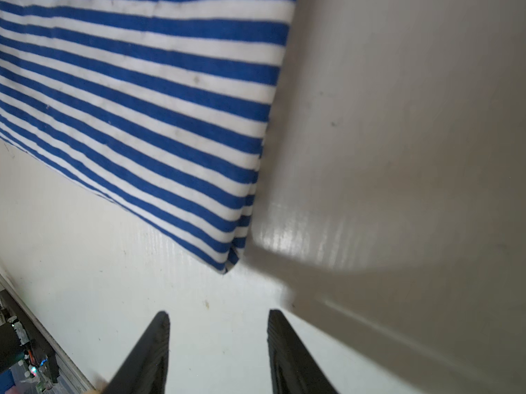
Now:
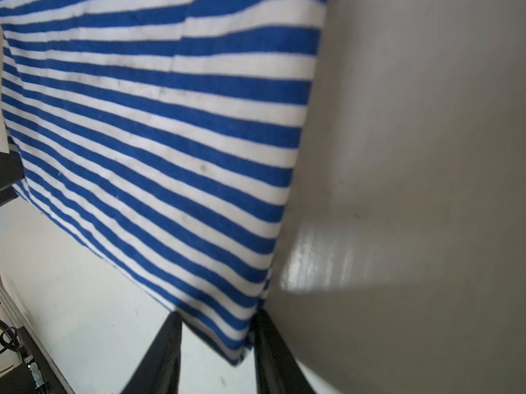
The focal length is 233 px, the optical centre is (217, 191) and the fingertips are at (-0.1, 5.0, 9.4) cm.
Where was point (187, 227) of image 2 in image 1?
[180, 140]
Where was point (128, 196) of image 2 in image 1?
[120, 120]
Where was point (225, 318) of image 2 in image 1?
[214, 224]
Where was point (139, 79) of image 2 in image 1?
out of view
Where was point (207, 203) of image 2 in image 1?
[199, 114]
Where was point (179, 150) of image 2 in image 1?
[173, 66]
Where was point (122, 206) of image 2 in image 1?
[115, 131]
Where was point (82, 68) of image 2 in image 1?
out of view
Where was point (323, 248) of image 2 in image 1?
[304, 161]
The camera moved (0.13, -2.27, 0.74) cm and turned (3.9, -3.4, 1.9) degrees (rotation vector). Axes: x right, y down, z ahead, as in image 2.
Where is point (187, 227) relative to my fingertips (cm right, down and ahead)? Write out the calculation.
In image 1: (180, 140)
Lens distortion: small, but non-square pixels can throw off triangulation
Estimated depth ~ 8.6 cm
Right of the camera = (x - centre x) * depth / focal length = (187 - 217) * 8.6 / 233 = -1.1 cm
Down from the camera = (y - centre y) * depth / focal length = (227 - 191) * 8.6 / 233 = 1.3 cm
Offset = (right, down, depth) - fingertips = (-1.1, 1.3, 8.6) - (-0.1, 5.0, 9.4) = (-1.0, -3.7, -0.8) cm
Between the fingers? no
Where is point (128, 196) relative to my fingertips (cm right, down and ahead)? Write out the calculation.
In image 1: (120, 120)
Lens distortion: small
With the camera's turn undone = (120, 120) rotated by (-3.9, 3.4, -1.9) degrees = (135, 141)
Parallax in y = 141 - 196 = -55 px
Pixels from centre = 141 - 191 = -50 px
Depth = (focal length * move down - pixels from centre * move ahead) / parallax = (233 * (-2.27) - (-50) * 0.74) / (-55) = (-528.91 - (-37)) / (-55) = -491.91 / (-55) = 8.9 cm
Right of the camera = (x - centre x) * depth / focal length = (128 - 217) * 8.9 / 233 = -3.4 cm
Down from the camera = (y - centre y) * depth / focal length = (196 - 191) * 8.9 / 233 = 0.2 cm
Offset = (right, down, depth) - fingertips = (-3.4, 0.2, 8.9) - (-0.1, 5.0, 9.4) = (-3.3, -4.8, -0.5) cm
Between the fingers? no
